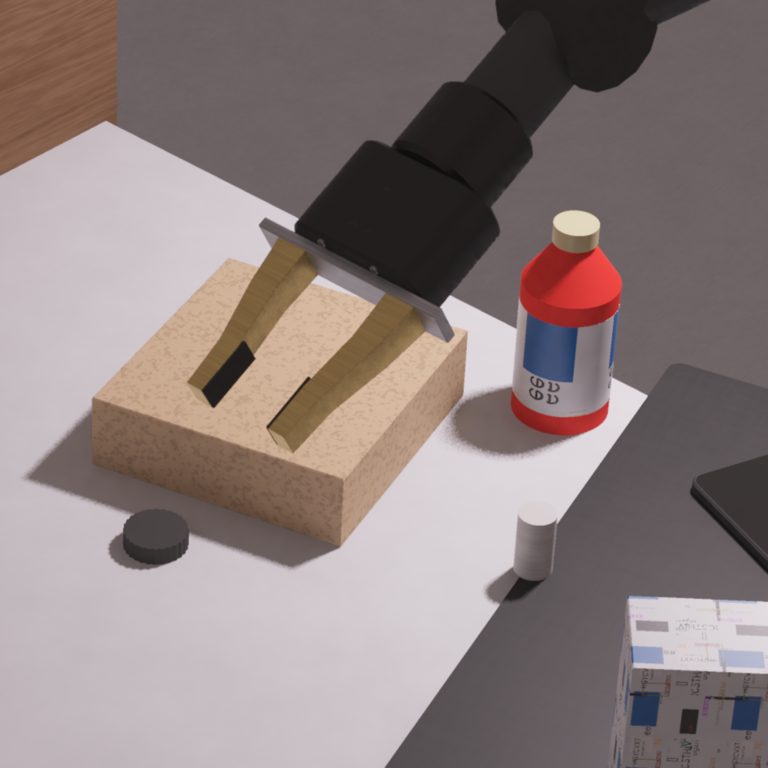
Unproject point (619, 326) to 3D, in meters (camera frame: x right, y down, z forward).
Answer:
(0.283, -0.069, 3.932)

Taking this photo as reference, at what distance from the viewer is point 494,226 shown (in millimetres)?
1551

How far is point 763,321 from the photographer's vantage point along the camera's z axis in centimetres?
395.5

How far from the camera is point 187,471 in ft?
6.828

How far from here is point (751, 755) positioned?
168.8cm

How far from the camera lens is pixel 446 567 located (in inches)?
80.52

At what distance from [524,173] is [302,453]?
219.7 centimetres

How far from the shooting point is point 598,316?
6.941 feet

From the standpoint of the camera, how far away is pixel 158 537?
203.7 cm

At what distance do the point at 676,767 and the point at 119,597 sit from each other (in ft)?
1.475

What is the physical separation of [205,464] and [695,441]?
331 mm

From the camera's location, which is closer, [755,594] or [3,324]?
[755,594]

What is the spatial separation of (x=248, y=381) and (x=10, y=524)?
179 mm

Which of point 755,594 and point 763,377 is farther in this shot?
point 763,377

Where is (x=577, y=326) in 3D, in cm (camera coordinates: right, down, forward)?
(12.5, -3.7, 211.5)

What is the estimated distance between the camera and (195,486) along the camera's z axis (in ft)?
6.840

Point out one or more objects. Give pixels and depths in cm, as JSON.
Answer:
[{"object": "box", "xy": [234, 435], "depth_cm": 205.8}, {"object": "cylinder", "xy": [535, 541], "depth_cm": 201.6}]

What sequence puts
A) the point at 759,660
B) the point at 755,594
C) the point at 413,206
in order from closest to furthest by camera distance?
the point at 413,206
the point at 759,660
the point at 755,594
